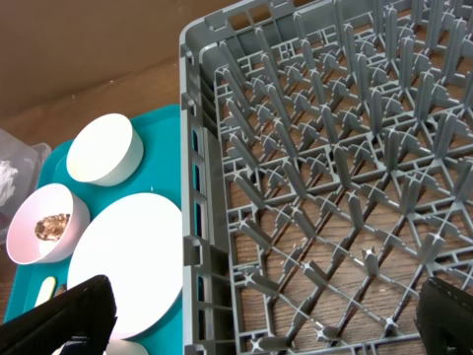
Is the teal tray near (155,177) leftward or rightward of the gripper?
left
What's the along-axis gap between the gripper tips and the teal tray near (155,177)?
14.5in
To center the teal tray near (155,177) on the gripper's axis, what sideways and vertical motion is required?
6.7in to the left, then 5.3in down
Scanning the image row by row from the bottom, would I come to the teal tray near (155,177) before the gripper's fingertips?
no
